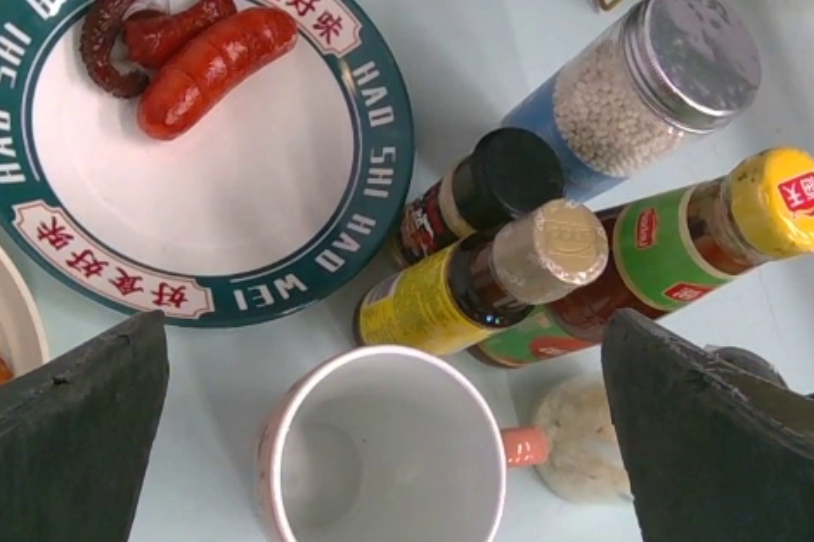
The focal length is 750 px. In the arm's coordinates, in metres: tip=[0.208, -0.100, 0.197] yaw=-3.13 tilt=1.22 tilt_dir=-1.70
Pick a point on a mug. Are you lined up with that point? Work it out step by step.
Mug: at (388, 456)
Going straight down, the gripper lands at: (230, 412)
Error right in the image ≈ 0.059 m
Error up in the image ≈ -0.020 m
Image right, in the arm's axes = (cos(yaw), sin(yaw)) = (cos(-3.13), sin(-3.13)) = (-1.000, -0.012)
Image up, in the arm's axes = (-sin(yaw), cos(yaw)) = (0.012, -1.000)
Move = error right · image right + error up · image up = 0.059 · (-1.000, -0.012) + (-0.020) · (0.012, -1.000) = (-0.059, 0.019) m
Goal = tip + move = (0.208, -0.100) + (-0.059, 0.019) = (0.149, -0.081) m
Distance to move = √((-0.059)² + 0.019²) = 0.062 m
Lined up (within 0.02 m)? 0.062 ≥ 0.02, so no
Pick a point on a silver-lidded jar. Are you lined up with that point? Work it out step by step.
Silver-lidded jar: at (664, 77)
Going straight down, the gripper lands at: (230, 412)
Error right in the image ≈ 0.126 m
Error up in the image ≈ 0.110 m
Image right, in the arm's axes = (cos(yaw), sin(yaw)) = (cos(-3.13), sin(-3.13)) = (-1.000, -0.012)
Image up, in the arm's axes = (-sin(yaw), cos(yaw)) = (0.012, -1.000)
Move = error right · image right + error up · image up = 0.126 · (-1.000, -0.012) + 0.110 · (0.012, -1.000) = (-0.125, -0.112) m
Goal = tip + move = (0.208, -0.100) + (-0.125, -0.112) = (0.083, -0.212) m
Distance to move = √((-0.125)² + (-0.112)²) = 0.168 m
Lined up (within 0.02 m)? 0.168 ≥ 0.02, so no
